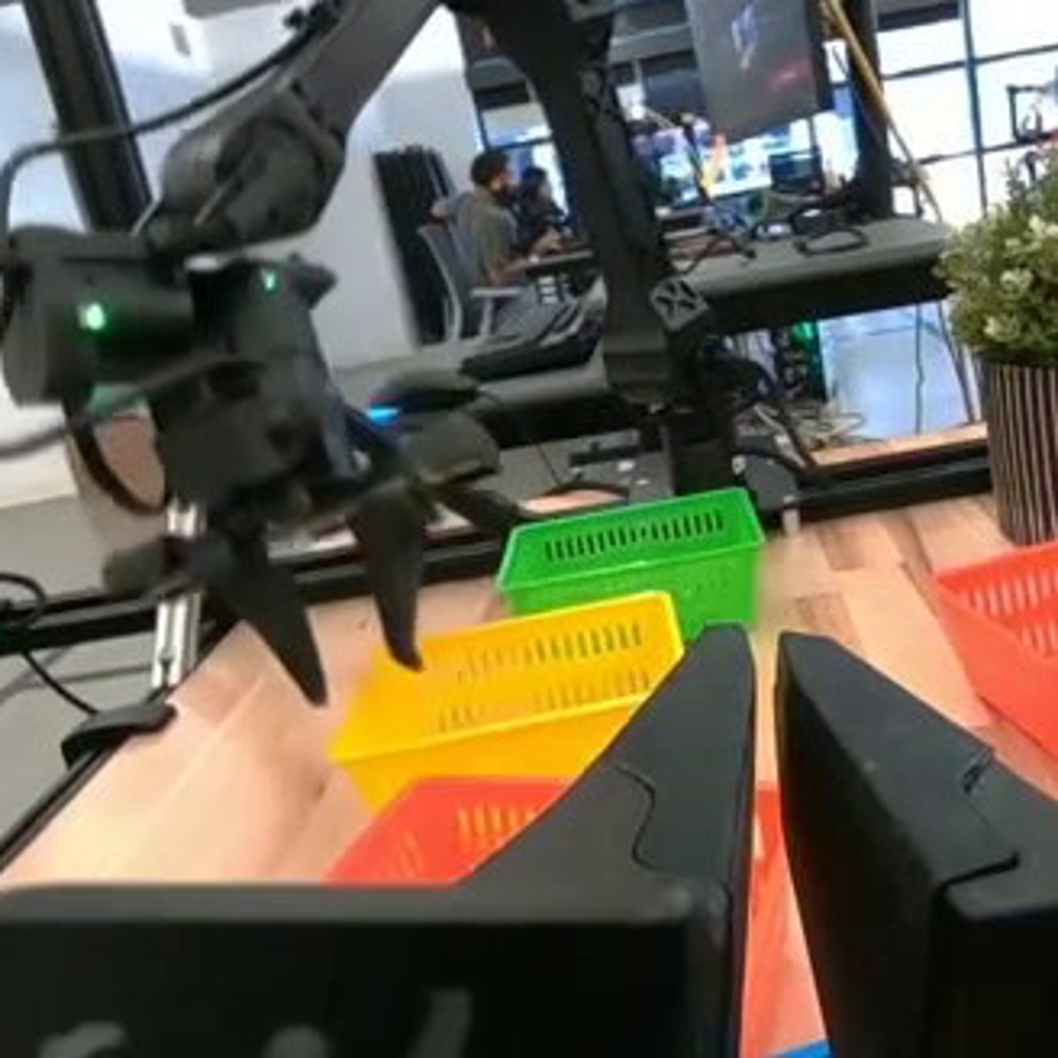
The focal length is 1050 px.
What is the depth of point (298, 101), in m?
0.496
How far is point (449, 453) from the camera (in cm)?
47.1
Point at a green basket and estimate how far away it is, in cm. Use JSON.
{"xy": [685, 569], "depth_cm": 56.0}
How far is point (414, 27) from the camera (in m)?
0.557
